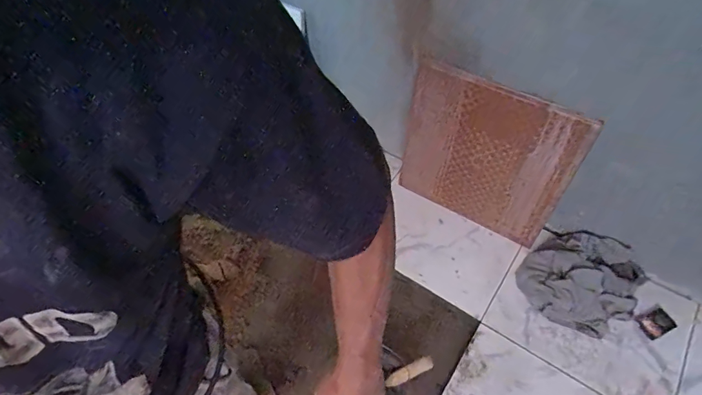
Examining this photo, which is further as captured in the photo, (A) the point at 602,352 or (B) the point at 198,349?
(A) the point at 602,352

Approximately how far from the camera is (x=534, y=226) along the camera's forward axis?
4.251 ft

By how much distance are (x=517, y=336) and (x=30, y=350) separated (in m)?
1.206

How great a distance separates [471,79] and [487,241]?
20.93 inches

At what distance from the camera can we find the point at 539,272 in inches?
48.70

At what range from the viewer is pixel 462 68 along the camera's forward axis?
1094mm

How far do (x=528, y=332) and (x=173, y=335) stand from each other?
110.8 cm

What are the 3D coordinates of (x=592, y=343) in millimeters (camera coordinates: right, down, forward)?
(668, 404, 1144)

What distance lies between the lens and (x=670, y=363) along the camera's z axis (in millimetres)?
1119

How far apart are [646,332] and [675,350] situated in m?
0.078

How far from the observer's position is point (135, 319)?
0.320 m

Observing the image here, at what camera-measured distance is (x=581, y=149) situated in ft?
3.432

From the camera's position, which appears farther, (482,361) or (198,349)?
(482,361)

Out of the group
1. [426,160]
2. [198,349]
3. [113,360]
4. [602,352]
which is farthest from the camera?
[426,160]

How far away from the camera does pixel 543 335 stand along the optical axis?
1.185 metres

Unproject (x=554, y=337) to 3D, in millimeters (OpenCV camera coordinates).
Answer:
(579, 399, 1176)

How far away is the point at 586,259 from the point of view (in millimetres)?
1231

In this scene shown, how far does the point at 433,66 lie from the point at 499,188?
0.422m

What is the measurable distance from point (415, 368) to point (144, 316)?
0.784 meters

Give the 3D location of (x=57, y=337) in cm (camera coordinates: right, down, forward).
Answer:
(-17.6, 8.4, 24.8)

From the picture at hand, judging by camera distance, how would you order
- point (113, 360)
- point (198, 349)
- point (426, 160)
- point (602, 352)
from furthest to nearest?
point (426, 160), point (602, 352), point (198, 349), point (113, 360)

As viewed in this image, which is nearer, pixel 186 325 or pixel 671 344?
pixel 186 325

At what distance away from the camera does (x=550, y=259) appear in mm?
1239
